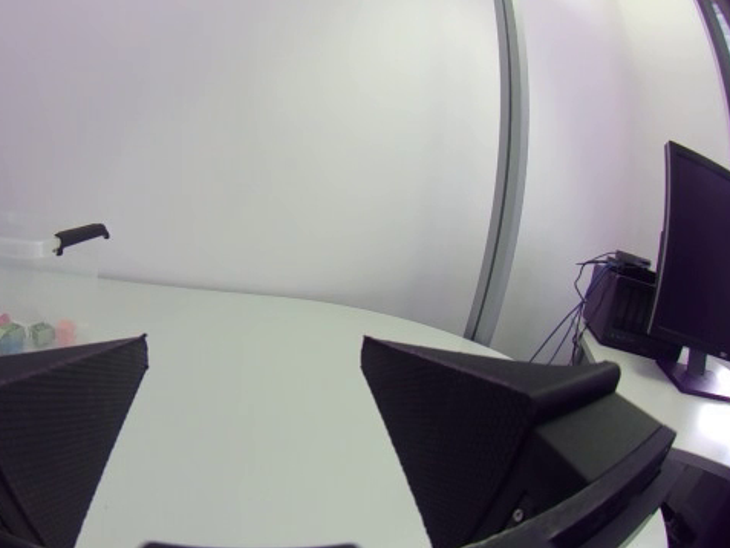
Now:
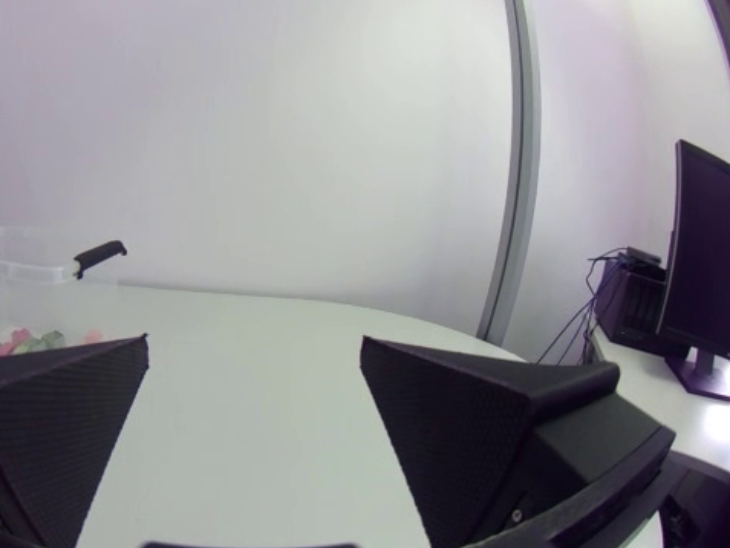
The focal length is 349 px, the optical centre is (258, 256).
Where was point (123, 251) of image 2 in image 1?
[105, 235]
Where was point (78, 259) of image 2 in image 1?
[59, 236]
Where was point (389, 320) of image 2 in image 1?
[379, 320]
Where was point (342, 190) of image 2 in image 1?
[328, 189]
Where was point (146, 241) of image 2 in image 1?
[131, 236]
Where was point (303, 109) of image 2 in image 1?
[292, 108]
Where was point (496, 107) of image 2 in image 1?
[484, 112]
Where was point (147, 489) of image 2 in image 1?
[122, 477]
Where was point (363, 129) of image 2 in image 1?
[351, 129]
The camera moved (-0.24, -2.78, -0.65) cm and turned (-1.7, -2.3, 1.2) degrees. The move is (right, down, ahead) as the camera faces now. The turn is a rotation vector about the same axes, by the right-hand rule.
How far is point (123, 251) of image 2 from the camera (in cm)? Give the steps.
In image 1: (105, 235)
Lens distortion: too large to triangulate
Depth by eye ≈ 43.3 cm
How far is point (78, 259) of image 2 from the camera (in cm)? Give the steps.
In image 1: (59, 236)
Lens distortion: too large to triangulate
Depth by eye ≈ 34.6 cm
